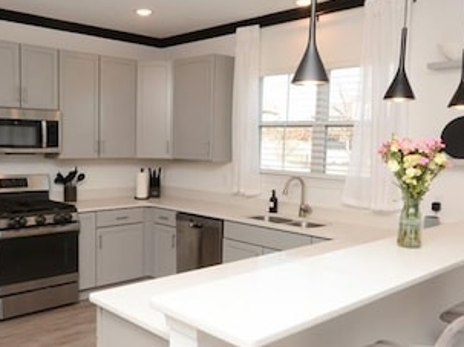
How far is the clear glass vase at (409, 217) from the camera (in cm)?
232.2
